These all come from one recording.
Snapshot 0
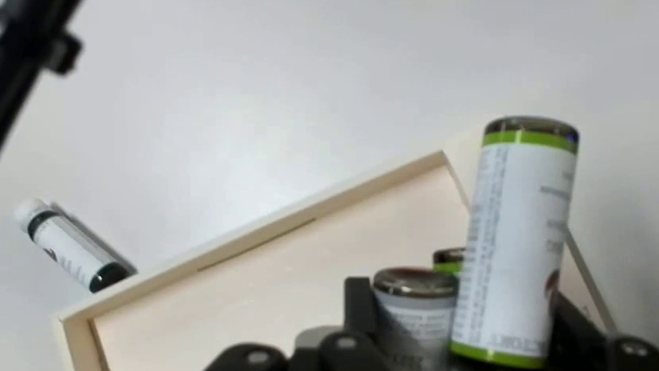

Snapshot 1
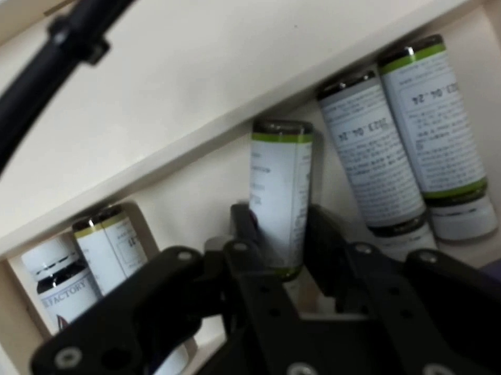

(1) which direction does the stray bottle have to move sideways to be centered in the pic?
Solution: left
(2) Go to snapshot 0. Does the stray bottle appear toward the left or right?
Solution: left
